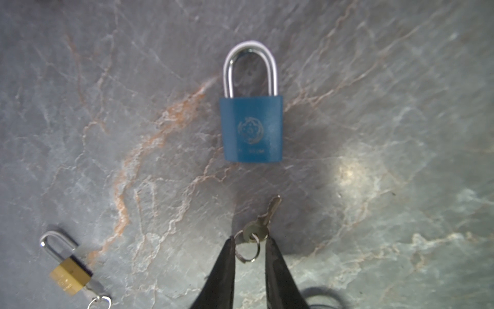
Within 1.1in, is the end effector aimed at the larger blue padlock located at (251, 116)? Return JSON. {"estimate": false}
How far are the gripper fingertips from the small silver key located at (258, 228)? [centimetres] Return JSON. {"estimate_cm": 1.2}
